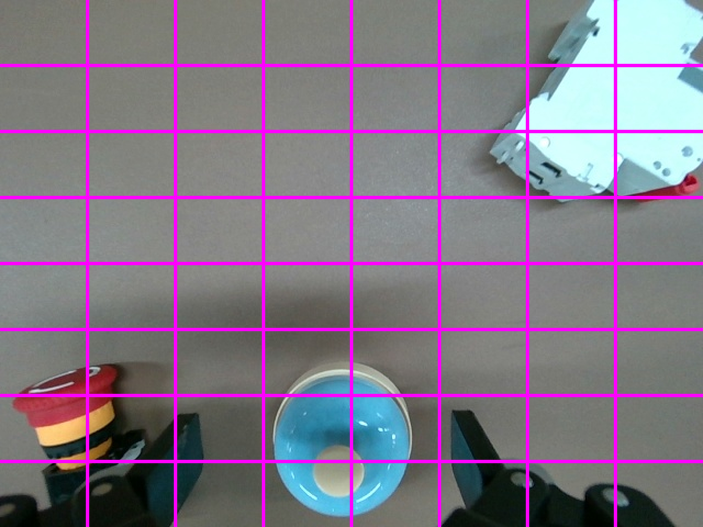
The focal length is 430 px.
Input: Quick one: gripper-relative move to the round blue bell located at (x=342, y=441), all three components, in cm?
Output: The fingertips need to go 0.6 cm to the right, 1.1 cm down and 0.3 cm forward.
